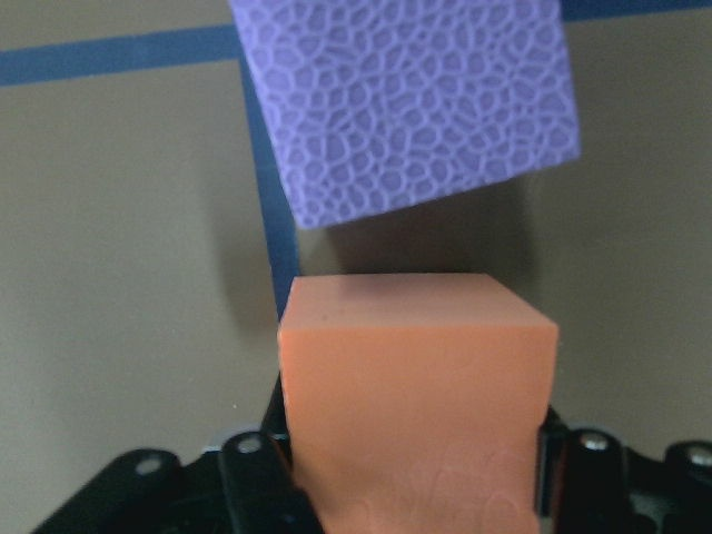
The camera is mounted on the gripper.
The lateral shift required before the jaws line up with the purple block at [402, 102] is 0.3 cm left.
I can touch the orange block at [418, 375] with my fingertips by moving 0.1 cm right, 2.4 cm up and 4.1 cm back.
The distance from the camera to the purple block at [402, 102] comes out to 9.9 cm.
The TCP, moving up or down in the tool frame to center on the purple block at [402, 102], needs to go 8.0 cm up.
